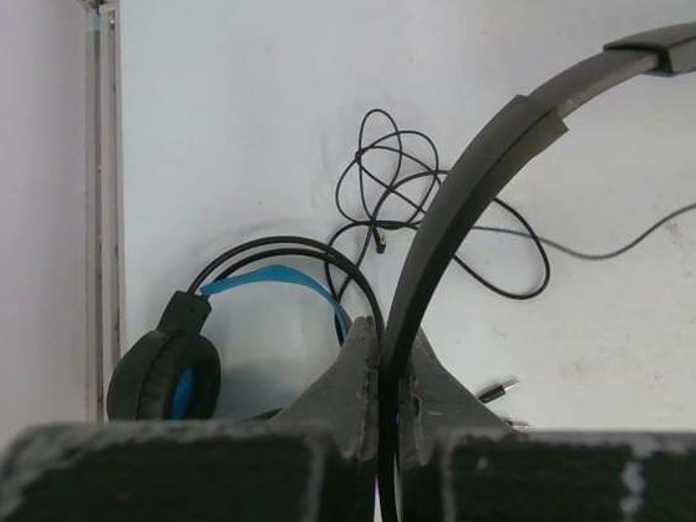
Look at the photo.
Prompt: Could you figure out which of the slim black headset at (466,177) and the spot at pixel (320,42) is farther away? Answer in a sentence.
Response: The spot at pixel (320,42) is more distant.

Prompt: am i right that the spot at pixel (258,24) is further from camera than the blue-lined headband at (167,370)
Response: Yes

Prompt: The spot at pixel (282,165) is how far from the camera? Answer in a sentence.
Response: Its depth is about 0.524 m.

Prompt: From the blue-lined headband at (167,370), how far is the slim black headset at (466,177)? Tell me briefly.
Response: ~0.355 m

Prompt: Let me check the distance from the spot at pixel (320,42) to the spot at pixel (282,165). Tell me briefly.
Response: Estimated: 0.135 m.

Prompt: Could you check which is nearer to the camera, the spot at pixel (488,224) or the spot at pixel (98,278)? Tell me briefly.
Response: Closer: the spot at pixel (488,224)

